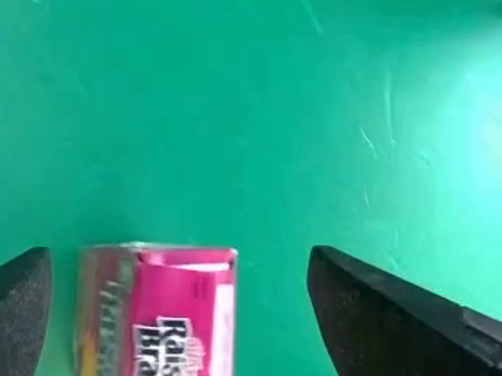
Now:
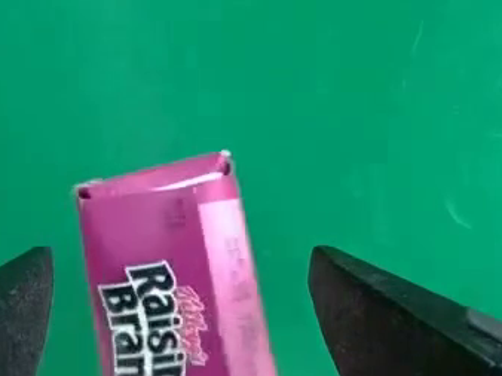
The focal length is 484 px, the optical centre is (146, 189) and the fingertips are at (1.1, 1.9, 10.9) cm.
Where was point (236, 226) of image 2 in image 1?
[231, 304]
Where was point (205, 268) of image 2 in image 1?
[210, 328]
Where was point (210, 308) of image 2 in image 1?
[207, 355]
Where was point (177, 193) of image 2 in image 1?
[204, 275]
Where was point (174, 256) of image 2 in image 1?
[193, 316]
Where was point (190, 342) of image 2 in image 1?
[190, 375]
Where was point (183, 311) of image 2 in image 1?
[190, 354]
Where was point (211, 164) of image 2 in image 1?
[223, 256]
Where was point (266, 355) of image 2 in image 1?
out of view
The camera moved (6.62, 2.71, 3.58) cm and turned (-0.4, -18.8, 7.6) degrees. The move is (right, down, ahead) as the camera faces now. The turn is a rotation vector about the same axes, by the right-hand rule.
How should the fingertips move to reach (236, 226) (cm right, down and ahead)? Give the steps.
In image 1: (231, 304)
Lens distortion: small
Without the rotation = (231, 304) rotated by (0.4, 18.8, -7.6) degrees = (428, 290)
Disparity in x = 428 - 236 = 192 px
Pixels from centre = 428 - 146 = 282 px
Depth = (focal length * move right - pixels from centre * move ahead) / disparity = (484 * 6.62 - 282 * 3.58) / 192 = (3204.08 - 1009.56) / 192 = 2194.52 / 192 = 11.4 cm
Right of the camera = (x - centre x) * depth / focal length = (236 - 146) * 11.4 / 484 = 2.1 cm
Down from the camera = (y - centre y) * depth / focal length = (226 - 189) * 11.4 / 484 = 0.9 cm
Offset = (right, down, depth) - fingertips = (2.1, 0.9, 11.4) - (1.1, 1.9, 10.9) = (1.0, -1.0, 0.5) cm
Would the fingertips close on that exact spot? maybe
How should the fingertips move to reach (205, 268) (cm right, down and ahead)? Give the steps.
In image 1: (210, 328)
Lens distortion: small
Without the rotation = (210, 328) rotated by (0.4, 18.8, -7.6) degrees = (406, 318)
Disparity in x = 406 - 205 = 201 px
Pixels from centre = 406 - 146 = 260 px
Depth = (focal length * move right - pixels from centre * move ahead) / disparity = (484 * 6.62 - 260 * 3.58) / 201 = (3204.08 - 930.8) / 201 = 2273.28 / 201 = 11.3 cm
Right of the camera = (x - centre x) * depth / focal length = (205 - 146) * 11.3 / 484 = 1.4 cm
Down from the camera = (y - centre y) * depth / focal length = (268 - 189) * 11.3 / 484 = 1.8 cm
Offset = (right, down, depth) - fingertips = (1.4, 1.8, 11.3) - (1.1, 1.9, 10.9) = (0.3, -0.1, 0.4) cm
Would the fingertips close on that exact spot? yes
